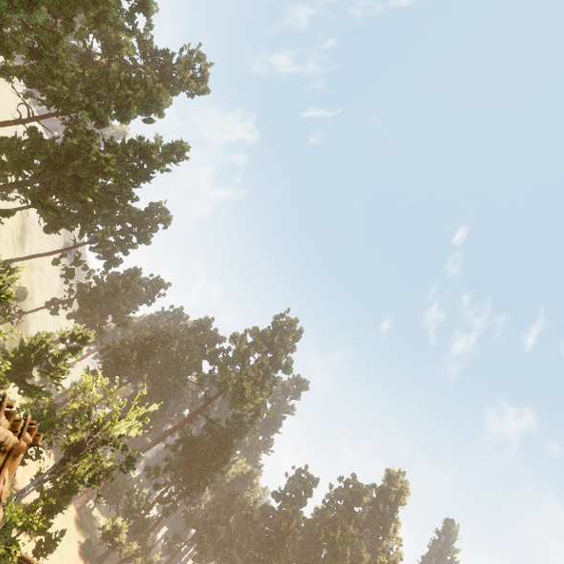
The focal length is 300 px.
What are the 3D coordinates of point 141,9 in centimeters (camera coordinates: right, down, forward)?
(-1520, -2935, 3180)

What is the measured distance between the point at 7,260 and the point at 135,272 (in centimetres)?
1966

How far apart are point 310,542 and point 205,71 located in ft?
306

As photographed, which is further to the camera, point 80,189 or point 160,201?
point 160,201

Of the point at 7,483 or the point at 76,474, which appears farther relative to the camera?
the point at 76,474

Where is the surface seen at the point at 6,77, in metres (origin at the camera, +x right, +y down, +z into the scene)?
(-28.65, -21.21, 30.32)

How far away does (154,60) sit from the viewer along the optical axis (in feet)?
143

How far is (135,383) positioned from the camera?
68.0 m

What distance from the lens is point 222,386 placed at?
189 feet

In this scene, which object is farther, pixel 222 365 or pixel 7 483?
pixel 222 365

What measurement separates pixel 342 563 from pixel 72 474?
6187cm

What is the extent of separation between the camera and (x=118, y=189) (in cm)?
4214

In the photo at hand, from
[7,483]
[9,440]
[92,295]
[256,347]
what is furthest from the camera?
[256,347]

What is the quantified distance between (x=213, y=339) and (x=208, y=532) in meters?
37.5

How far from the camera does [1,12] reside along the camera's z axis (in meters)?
19.8

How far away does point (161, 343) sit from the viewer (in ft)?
189

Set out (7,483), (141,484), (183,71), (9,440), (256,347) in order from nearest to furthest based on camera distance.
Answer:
(9,440) → (7,483) → (183,71) → (256,347) → (141,484)

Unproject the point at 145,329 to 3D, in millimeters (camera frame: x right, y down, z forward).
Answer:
(-34598, 11764, 75956)

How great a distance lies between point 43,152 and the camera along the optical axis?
3420 centimetres

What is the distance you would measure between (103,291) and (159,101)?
107ft

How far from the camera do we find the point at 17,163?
34455 mm

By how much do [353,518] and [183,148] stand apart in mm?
79022

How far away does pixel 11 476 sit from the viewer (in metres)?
9.60
